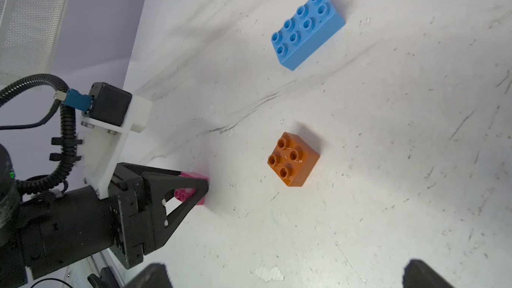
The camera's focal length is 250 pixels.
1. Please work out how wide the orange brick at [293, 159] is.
0.036 meters
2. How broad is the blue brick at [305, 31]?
0.036 meters
